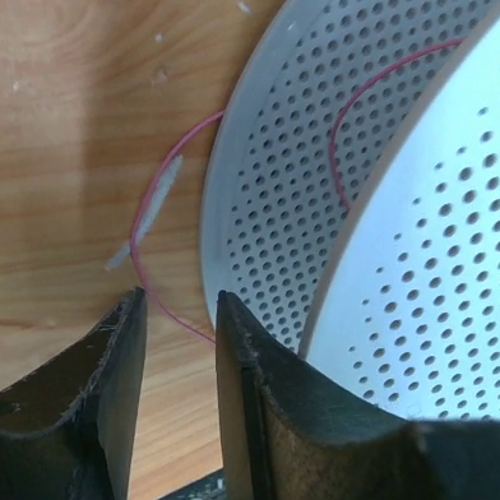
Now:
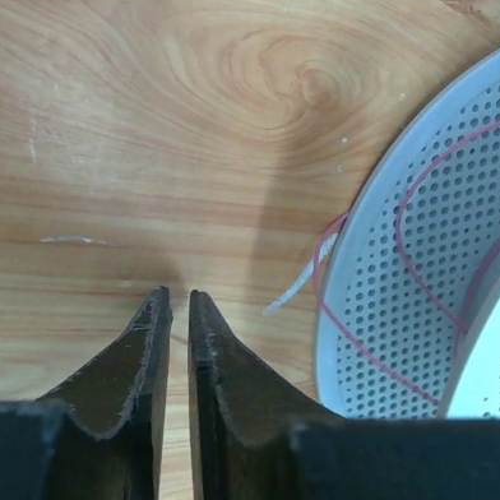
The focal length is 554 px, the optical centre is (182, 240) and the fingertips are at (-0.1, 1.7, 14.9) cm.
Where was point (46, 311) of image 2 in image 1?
out of view
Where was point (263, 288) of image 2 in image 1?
[101, 240]
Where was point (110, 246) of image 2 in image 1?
out of view
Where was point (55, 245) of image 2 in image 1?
out of view
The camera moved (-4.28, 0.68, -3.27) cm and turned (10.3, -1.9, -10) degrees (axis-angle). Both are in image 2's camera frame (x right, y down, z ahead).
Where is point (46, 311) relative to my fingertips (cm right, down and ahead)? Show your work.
In image 1: out of view, so can't triangulate
Estimated depth ≈ 13.8 cm
Right of the camera = (x - centre x) * depth / focal length = (46 - 182) * 13.8 / 554 = -3.4 cm
Down from the camera = (y - centre y) * depth / focal length = (311 - 240) * 13.8 / 554 = 1.8 cm
Offset = (right, down, depth) - fingertips = (-3.4, 1.8, 13.8) - (-0.1, 1.7, 14.9) = (-3.3, 0.1, -1.1) cm
Would the fingertips close on that exact spot? maybe
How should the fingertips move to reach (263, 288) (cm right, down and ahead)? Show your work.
In image 1: (101, 240)
Lens distortion: small
With the camera's turn undone = (101, 240) rotated by (-10.3, 1.9, 10) degrees = (111, 327)
Shift in x = 111 - 263 = -152 px
Pixels from centre = 111 - 182 = -71 px
Depth = (focal length * move right - pixels from centre * move ahead) / shift = (554 * (-4.28) - (-71) * (-3.27)) / (-152) = (-2371.12 - 232.17) / (-152) = -2603.29 / (-152) = 17.1 cm
Right of the camera = (x - centre x) * depth / focal length = (263 - 182) * 17.1 / 554 = 2.5 cm
Down from the camera = (y - centre y) * depth / focal length = (288 - 240) * 17.1 / 554 = 1.5 cm
Offset = (right, down, depth) - fingertips = (2.5, 1.5, 17.1) - (-0.1, 1.7, 14.9) = (2.6, -0.2, 2.2) cm
Would the fingertips close on that exact spot? no
